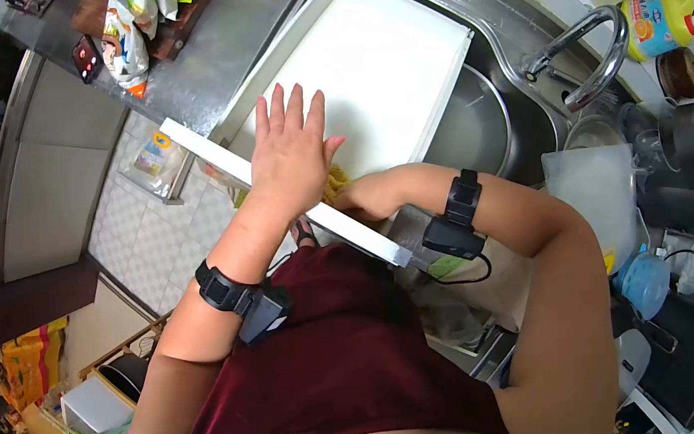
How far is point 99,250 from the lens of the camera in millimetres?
1463

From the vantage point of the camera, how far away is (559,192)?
0.42 metres

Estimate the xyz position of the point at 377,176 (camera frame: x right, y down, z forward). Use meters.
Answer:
(0.040, -0.052, 0.397)

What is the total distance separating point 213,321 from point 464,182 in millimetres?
306

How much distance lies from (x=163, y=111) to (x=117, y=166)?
1236mm

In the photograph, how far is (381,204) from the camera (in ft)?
1.27

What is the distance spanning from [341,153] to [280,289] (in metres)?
0.30

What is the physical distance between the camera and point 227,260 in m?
0.28

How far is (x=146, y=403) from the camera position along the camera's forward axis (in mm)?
201

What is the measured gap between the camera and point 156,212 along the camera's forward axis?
4.541 feet

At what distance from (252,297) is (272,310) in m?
0.03

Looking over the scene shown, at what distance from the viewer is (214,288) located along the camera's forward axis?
0.27m

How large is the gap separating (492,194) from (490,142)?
1.250 feet

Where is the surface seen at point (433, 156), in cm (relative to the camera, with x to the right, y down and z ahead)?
(20.7, -14.1, 70.5)

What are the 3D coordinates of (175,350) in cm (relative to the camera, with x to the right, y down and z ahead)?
(-17.2, 14.2, 25.9)

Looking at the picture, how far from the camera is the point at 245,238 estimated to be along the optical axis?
11.04 inches

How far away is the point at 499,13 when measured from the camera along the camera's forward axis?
1.546 ft
